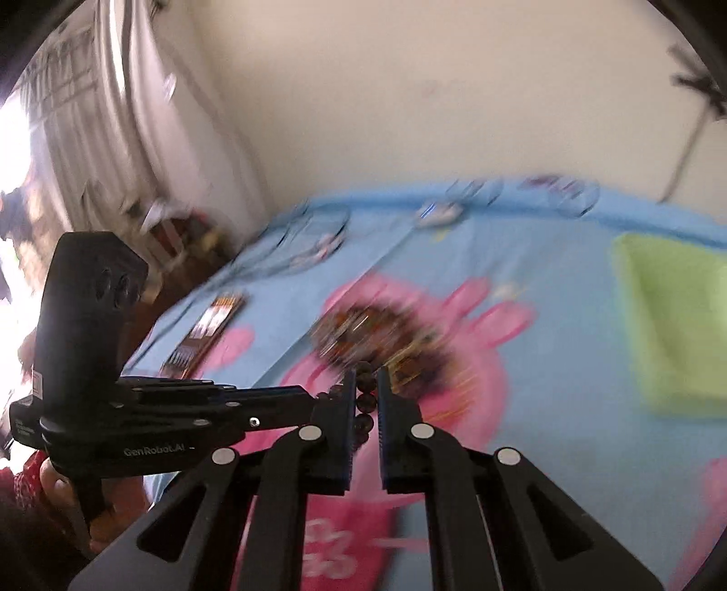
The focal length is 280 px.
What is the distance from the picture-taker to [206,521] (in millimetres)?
41

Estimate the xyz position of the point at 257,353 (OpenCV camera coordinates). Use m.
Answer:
(-0.114, 0.045, 0.277)

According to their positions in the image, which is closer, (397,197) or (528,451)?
(528,451)

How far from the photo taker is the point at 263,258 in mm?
504

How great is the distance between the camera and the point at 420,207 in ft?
1.454

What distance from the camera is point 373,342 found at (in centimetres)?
23.8

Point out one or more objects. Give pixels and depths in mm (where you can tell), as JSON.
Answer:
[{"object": "green tray", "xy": [677, 318]}, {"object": "phone", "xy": [207, 330], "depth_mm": 344}, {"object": "bed", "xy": [568, 291], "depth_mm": 205}]

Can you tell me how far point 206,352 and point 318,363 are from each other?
0.579 feet

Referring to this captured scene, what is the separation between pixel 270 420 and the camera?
0.122 meters

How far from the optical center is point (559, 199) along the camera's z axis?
0.303 m

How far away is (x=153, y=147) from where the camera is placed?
25.26 inches

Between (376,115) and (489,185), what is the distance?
0.240m

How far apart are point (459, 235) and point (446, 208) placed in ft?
0.272

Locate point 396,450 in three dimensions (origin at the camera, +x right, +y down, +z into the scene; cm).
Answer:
(0.9, 4.0, 7.4)

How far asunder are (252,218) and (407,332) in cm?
67.1

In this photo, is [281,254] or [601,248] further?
[281,254]

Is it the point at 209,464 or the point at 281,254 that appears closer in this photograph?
the point at 209,464

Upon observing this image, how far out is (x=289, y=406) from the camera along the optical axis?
5.14 inches
